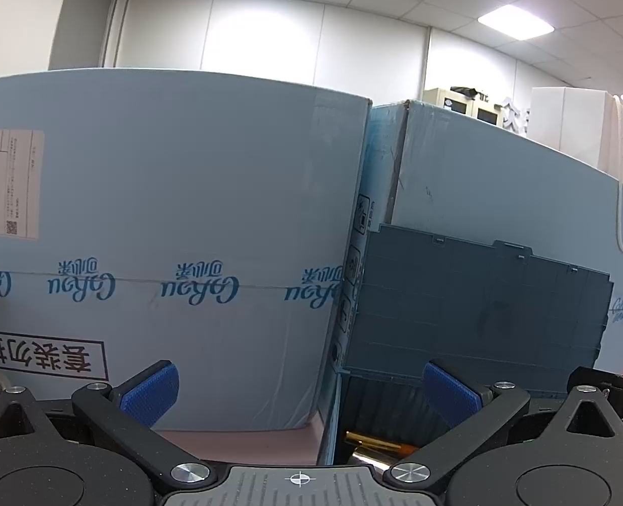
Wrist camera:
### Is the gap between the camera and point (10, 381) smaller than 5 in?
nope

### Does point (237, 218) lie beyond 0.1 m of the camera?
yep

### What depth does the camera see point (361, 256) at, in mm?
~254 mm

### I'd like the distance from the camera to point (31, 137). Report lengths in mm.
~189 mm

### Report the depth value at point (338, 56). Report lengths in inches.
~141.5 in

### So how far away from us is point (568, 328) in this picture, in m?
~0.234 m

